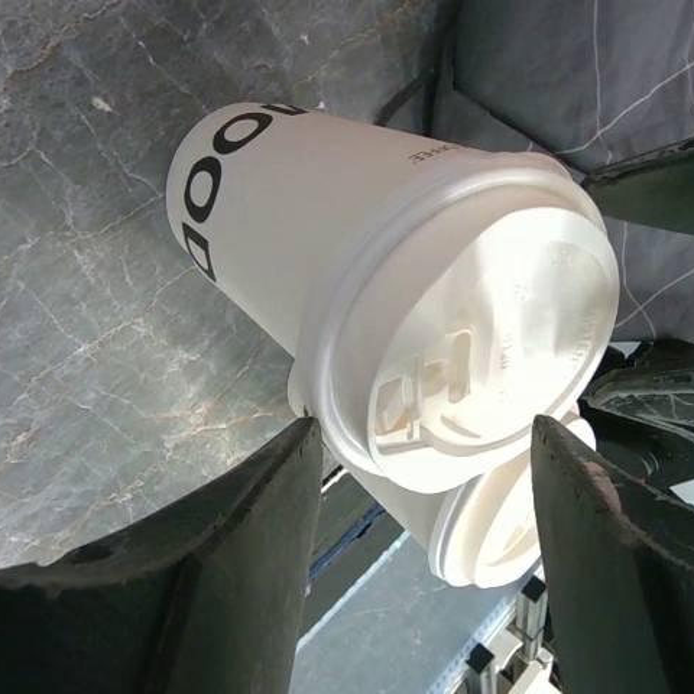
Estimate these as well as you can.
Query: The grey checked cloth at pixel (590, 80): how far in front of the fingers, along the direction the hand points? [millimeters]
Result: 184 mm
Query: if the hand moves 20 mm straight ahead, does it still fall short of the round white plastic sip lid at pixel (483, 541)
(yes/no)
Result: no
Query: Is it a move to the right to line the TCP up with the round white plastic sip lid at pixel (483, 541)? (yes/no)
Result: yes
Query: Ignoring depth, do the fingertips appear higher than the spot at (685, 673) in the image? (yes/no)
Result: yes
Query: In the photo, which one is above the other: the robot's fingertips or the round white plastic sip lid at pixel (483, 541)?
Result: the robot's fingertips
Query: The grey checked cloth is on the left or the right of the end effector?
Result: right
